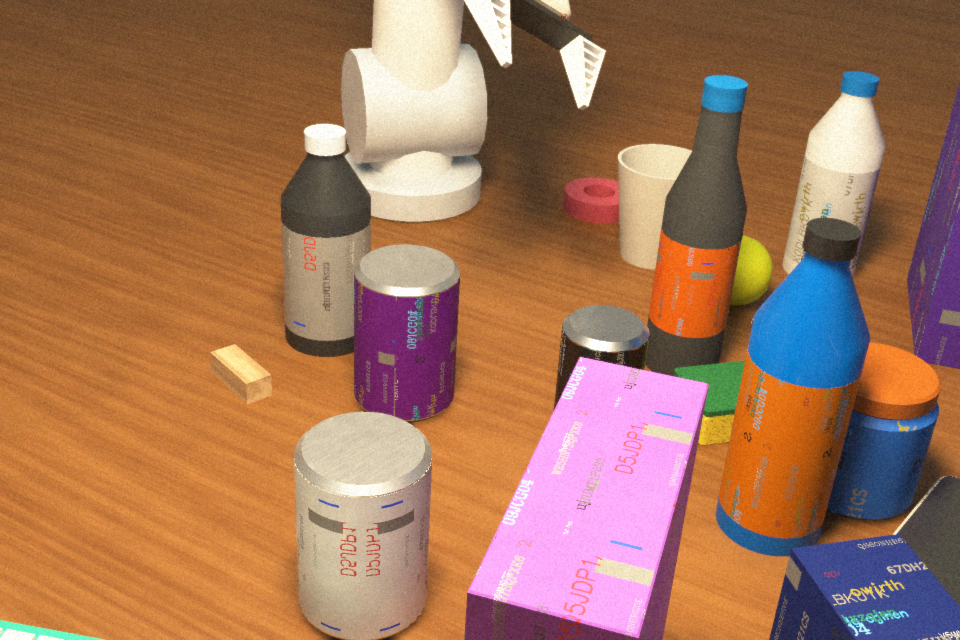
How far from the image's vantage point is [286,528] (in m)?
0.727

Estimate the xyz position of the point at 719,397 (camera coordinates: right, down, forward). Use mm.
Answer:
(171, 55, 827)

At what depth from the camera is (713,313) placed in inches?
34.37

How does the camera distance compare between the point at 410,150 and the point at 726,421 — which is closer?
the point at 726,421

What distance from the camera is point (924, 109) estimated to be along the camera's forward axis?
1.502m

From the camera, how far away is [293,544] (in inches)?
28.14

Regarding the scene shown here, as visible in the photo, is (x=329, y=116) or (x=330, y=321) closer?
(x=330, y=321)

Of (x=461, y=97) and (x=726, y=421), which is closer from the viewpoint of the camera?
(x=726, y=421)

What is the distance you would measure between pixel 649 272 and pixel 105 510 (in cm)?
53.6

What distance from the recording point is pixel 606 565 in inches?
16.51

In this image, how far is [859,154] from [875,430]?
348 mm

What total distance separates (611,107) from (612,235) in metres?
0.371

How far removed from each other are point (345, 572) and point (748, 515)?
0.261 meters

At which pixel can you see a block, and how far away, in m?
(241, 374), 0.844 m

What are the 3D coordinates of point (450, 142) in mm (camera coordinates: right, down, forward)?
(-28, -170, 1110)

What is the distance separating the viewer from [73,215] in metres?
1.098

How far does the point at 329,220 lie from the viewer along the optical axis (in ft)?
2.776

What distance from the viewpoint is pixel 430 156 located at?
44.14 inches
